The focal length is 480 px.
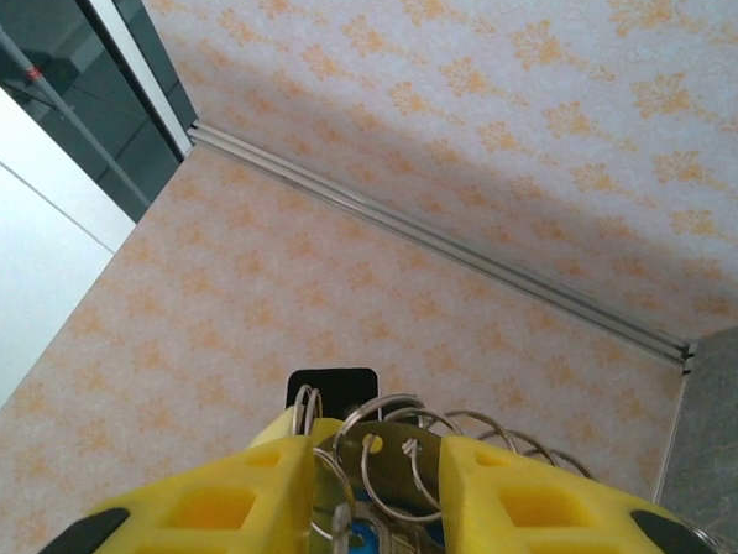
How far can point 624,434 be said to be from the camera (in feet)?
2.496

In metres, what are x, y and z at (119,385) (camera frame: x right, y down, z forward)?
(-0.400, 0.173, 0.777)

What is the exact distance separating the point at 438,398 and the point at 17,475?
2.131 ft

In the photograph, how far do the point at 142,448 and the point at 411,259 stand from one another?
1.731 ft

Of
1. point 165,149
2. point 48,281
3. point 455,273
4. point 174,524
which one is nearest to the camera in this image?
point 174,524

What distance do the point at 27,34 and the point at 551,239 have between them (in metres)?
2.438

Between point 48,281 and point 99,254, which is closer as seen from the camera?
point 48,281

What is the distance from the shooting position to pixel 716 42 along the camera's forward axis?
0.374 metres

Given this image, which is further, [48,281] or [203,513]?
[48,281]

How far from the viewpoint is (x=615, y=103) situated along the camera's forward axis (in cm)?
46.4

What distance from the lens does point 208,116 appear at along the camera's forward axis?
888mm

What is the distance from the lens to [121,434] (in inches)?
29.57

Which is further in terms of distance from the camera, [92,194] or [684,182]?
[92,194]

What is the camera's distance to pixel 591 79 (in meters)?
0.455

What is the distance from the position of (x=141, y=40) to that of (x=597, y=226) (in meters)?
2.801

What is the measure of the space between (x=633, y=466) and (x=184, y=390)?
28.33 inches

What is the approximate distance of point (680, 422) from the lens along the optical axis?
67.5cm

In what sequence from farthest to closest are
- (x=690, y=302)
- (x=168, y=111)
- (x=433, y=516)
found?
(x=168, y=111)
(x=690, y=302)
(x=433, y=516)

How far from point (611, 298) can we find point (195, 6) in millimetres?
752

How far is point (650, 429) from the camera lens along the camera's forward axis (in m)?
0.764

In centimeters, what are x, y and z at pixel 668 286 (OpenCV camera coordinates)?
(42.7, 1.3, 67.8)

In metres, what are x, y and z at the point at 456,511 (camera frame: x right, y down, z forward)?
(0.014, 0.037, 0.075)

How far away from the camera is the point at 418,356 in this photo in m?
0.799
